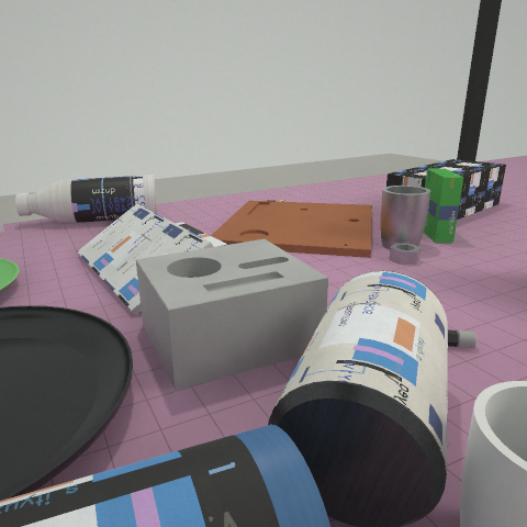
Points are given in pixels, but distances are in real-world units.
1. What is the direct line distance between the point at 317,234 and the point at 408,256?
107mm.
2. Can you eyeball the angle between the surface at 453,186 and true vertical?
0 degrees.
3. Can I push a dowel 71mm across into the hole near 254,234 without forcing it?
No.
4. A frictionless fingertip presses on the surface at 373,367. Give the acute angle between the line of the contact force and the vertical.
8 degrees.
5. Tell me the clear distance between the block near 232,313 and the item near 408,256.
153mm.
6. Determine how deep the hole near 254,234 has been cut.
4mm.
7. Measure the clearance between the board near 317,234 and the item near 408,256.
18mm.
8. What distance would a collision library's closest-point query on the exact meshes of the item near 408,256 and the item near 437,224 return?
57mm.
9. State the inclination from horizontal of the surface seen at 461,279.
0 degrees.
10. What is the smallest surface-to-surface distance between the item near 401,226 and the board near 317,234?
10mm.
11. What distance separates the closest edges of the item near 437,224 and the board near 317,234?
56mm.
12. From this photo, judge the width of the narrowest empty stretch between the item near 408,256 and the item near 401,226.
11mm.
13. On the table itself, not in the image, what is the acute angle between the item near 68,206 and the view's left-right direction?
14 degrees.
